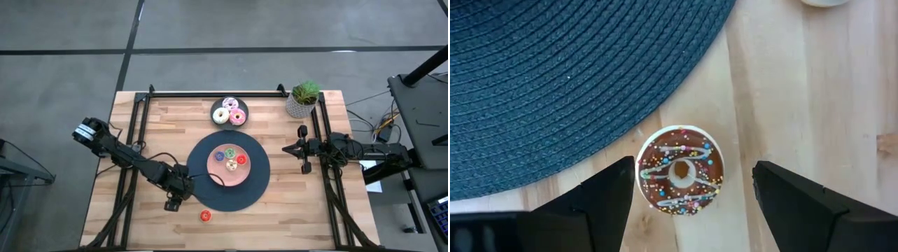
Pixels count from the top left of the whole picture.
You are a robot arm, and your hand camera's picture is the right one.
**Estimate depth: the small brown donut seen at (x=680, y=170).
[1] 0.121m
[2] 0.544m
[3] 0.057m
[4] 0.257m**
[1] 0.121m

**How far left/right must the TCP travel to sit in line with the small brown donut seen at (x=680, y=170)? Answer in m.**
0.008m to the left

